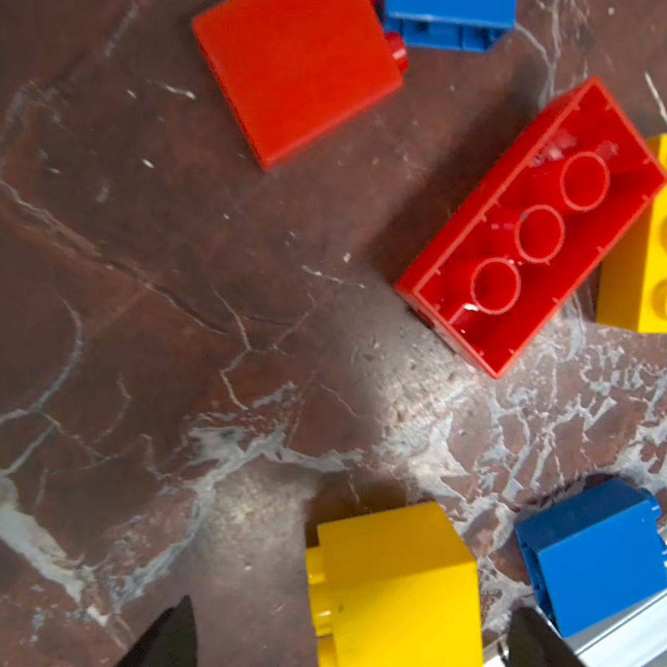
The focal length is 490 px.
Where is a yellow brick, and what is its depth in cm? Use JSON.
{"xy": [393, 569], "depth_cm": 12.5}
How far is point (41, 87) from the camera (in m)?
0.118
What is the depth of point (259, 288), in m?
0.134
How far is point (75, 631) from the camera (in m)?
0.145
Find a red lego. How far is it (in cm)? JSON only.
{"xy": [306, 61], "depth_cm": 11.2}
